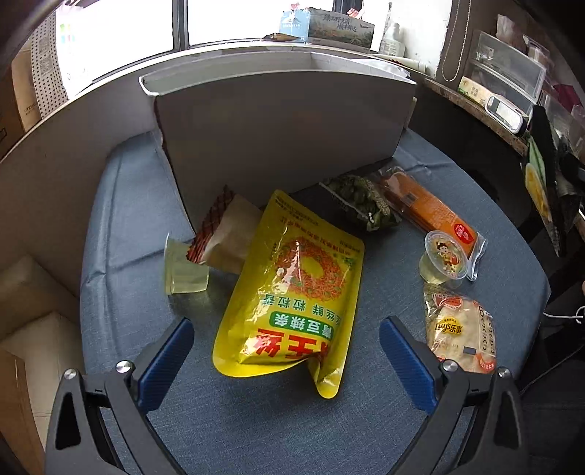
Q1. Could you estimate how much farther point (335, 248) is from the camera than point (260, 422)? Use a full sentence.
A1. Depth-wise, point (335, 248) exceeds point (260, 422) by 6.2 centimetres.

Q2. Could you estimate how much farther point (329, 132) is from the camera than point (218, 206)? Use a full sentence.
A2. Depth-wise, point (329, 132) exceeds point (218, 206) by 3.2 centimetres.

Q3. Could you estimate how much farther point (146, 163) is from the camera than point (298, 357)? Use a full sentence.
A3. Depth-wise, point (146, 163) exceeds point (298, 357) by 14.0 centimetres.

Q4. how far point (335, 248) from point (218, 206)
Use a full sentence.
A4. Measured in 3D, the distance from point (335, 248) to point (218, 206) is 9.0 centimetres.

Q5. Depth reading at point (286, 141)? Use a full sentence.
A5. Looking through the camera, point (286, 141) is about 16.1 centimetres away.

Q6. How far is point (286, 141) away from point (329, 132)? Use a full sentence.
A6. The distance from point (286, 141) to point (329, 132) is 4.6 centimetres.

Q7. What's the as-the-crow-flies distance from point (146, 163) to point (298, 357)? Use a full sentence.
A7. In the real scene, point (146, 163) and point (298, 357) are separated by 30.2 centimetres, point to point.

